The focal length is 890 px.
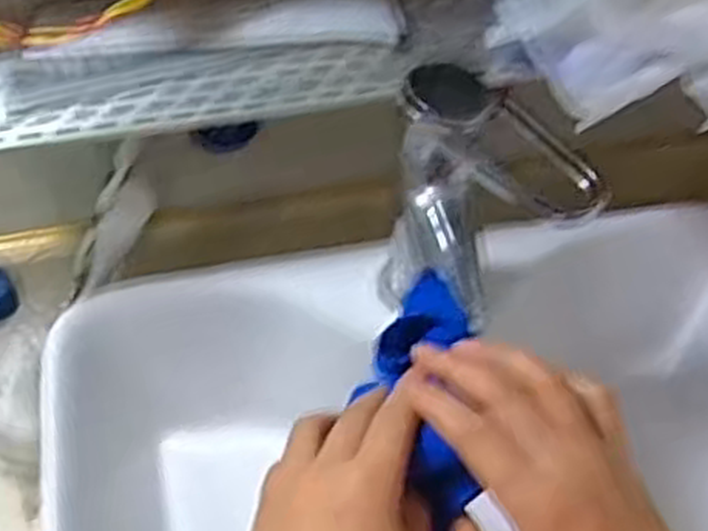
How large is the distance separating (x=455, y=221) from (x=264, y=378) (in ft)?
0.711

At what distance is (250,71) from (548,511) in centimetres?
28.9

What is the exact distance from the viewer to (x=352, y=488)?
0.348m

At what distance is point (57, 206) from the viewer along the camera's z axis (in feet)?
2.586

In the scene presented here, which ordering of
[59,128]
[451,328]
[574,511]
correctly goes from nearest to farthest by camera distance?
[574,511] < [451,328] < [59,128]

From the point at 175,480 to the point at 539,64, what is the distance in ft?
1.135

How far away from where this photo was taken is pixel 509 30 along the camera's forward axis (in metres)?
0.507

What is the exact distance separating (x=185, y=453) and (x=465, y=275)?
25.7cm

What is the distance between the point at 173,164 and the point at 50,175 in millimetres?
182

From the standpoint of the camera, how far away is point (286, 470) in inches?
15.35

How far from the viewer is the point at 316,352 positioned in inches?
24.46

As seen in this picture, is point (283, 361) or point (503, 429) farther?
point (283, 361)

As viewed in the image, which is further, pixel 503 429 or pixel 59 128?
pixel 59 128

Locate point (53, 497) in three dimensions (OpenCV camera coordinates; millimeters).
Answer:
(-157, 121, 458)

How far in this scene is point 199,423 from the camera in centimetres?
59.8

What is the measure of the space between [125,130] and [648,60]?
29.0 cm

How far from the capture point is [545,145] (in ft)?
1.414

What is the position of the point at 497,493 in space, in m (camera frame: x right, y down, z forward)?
(0.057, 0.090, 0.365)

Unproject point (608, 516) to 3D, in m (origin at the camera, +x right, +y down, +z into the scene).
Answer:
(0.097, 0.096, 0.357)

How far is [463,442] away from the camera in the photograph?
371 mm

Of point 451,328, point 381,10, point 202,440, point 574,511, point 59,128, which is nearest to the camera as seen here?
point 574,511

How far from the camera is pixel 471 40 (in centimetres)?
52.6

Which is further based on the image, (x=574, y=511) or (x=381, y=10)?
(x=381, y=10)
